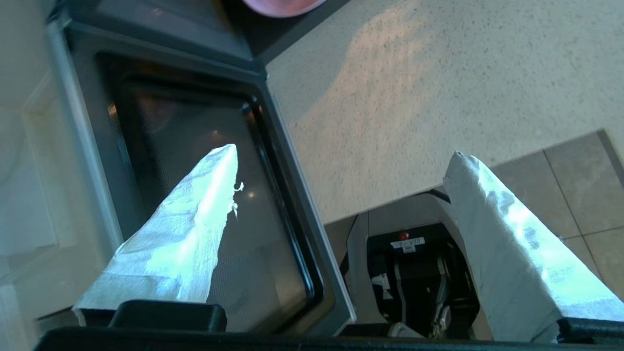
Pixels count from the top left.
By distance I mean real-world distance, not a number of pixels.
Prompt: Distance of point [411, 232] relative to point [292, 51]?
Response: 79.2 cm

Prompt: Distance of point [240, 268] relative to point [163, 143]?
Response: 16.3 cm

Prompt: Distance of point [314, 94] relative to point [428, 243]?
Response: 77.1 cm

Prompt: Give the depth of point [314, 94] relative to the camera.
Response: 45.1 cm

Prompt: Give the depth of point [163, 143] relative to the camera.
Response: 33.6 cm

Prompt: Check: point [411, 232] nearer than 200 cm to camera?
Response: Yes

Prompt: In this image, which is closer: point [292, 51] or point [574, 137]?
Response: Point [574, 137]

Prompt: How far is point [428, 243] from where the picture was taken?
Response: 103.3 cm

